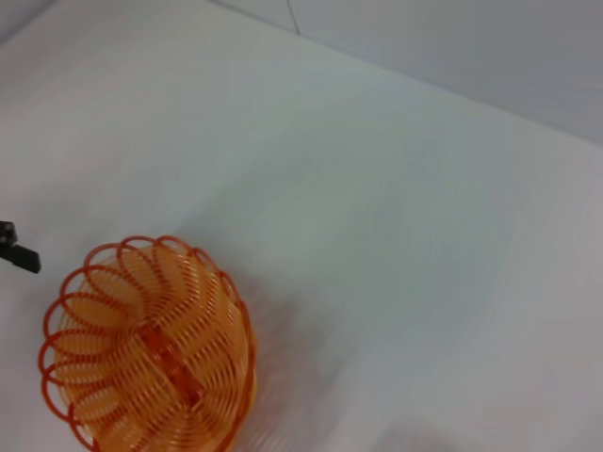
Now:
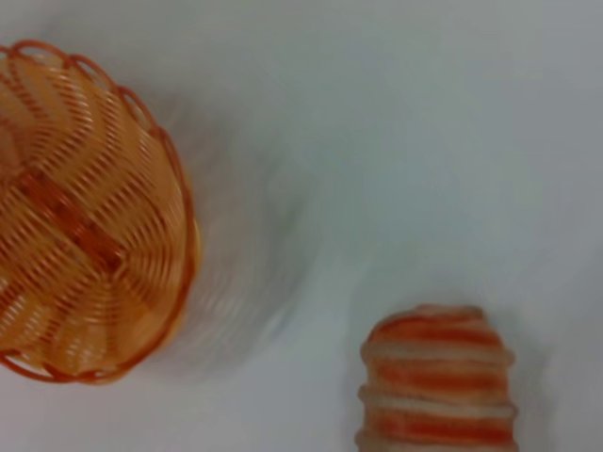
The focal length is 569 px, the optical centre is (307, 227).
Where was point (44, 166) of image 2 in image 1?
[161, 321]
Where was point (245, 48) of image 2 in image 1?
[314, 249]
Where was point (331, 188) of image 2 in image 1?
[363, 358]
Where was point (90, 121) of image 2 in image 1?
[198, 292]
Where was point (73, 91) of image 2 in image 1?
[190, 271]
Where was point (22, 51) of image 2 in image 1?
[162, 242]
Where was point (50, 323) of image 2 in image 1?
[141, 439]
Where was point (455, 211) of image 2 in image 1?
[458, 387]
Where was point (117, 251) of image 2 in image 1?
[198, 390]
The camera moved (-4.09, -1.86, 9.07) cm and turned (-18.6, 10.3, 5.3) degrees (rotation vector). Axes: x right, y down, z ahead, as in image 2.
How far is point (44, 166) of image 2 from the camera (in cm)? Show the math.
Match in image 1: (161, 321)
Lens distortion: small
Without the rotation = (161, 321) rotated by (18.6, -10.3, -5.3) degrees = (47, 153)
Disparity in y = 153 - 166 = -13 px
Pixels from centre = 153 - 227 = -74 px
Depth = (focal length * move down - pixels from centre * move ahead) / disparity = (569 * (-1.86) - (-74) * 9.07) / (-13) = (-1058.34 - (-671.18)) / (-13) = -387.16 / (-13) = 29.8 cm
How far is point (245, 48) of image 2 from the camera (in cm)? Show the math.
Match in image 1: (314, 249)
Lens distortion: small
Without the rotation = (314, 249) rotated by (18.6, -10.3, -5.3) degrees = (201, 63)
Disparity in x = 201 - 245 = -44 px
Pixels from centre = 201 - 307 = -106 px
Depth = (focal length * move right - pixels from centre * move ahead) / disparity = (569 * (-4.09) - (-106) * 9.07) / (-44) = (-2327.21 - (-961.42)) / (-44) = -1365.79 / (-44) = 31.0 cm
